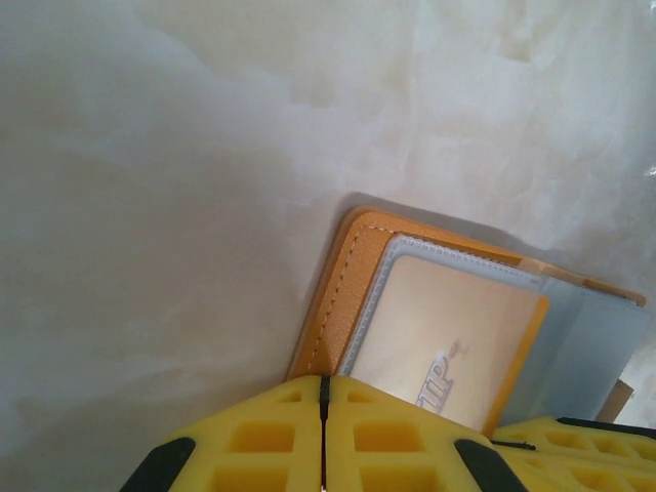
The spot at pixel (x=117, y=450) — depth (centimeters)? Round it.
About 8 centimeters from the camera.
The spot at pixel (x=42, y=372) — depth (centimeters)? Round it.
About 6 centimeters from the camera.
The spot at pixel (x=490, y=105) — depth (centimeters)? Round it.
About 10 centimeters from the camera.
